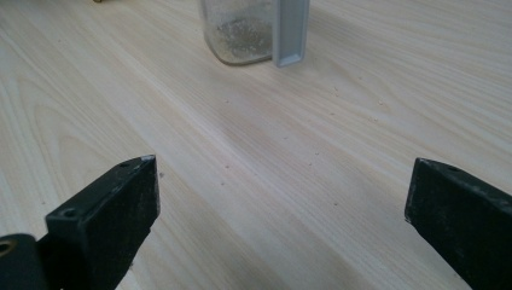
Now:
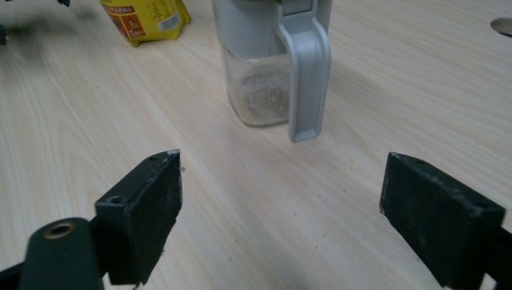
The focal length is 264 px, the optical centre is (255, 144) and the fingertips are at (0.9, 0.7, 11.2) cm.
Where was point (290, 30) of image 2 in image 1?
out of view
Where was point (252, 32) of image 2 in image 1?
out of view
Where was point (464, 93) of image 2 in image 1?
[436, 28]
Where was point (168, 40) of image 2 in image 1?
out of view
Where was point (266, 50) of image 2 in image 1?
out of view
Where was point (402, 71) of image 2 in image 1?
[376, 12]
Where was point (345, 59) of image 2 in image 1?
[320, 5]
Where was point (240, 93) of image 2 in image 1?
[218, 33]
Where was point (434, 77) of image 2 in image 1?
[407, 16]
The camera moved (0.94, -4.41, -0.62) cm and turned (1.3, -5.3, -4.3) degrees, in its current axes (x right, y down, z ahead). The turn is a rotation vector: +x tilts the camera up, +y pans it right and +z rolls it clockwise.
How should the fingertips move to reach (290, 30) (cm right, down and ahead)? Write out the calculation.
In image 1: out of view, so can't triangulate
Depth by eye ≈ 14.4 cm
Right of the camera = (x - centre x) * depth / focal length = (290 - 255) * 14.4 / 264 = 1.9 cm
Down from the camera = (y - centre y) * depth / focal length = (30 - 144) * 14.4 / 264 = -6.2 cm
From the fingertips = (right, down, depth) - fingertips = (1.9, -6.2, 14.4) - (0.9, 0.7, 11.2) = (1.0, -6.9, 3.2) cm
Between the fingers? no
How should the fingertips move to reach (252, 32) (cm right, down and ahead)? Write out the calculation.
In image 1: out of view, so can't triangulate
Depth by eye ≈ 15.2 cm
Right of the camera = (x - centre x) * depth / focal length = (252 - 255) * 15.2 / 264 = -0.2 cm
Down from the camera = (y - centre y) * depth / focal length = (32 - 144) * 15.2 / 264 = -6.4 cm
From the fingertips = (right, down, depth) - fingertips = (-0.2, -6.4, 15.2) - (0.9, 0.7, 11.2) = (-1.1, -7.1, 4.0) cm
Between the fingers? no
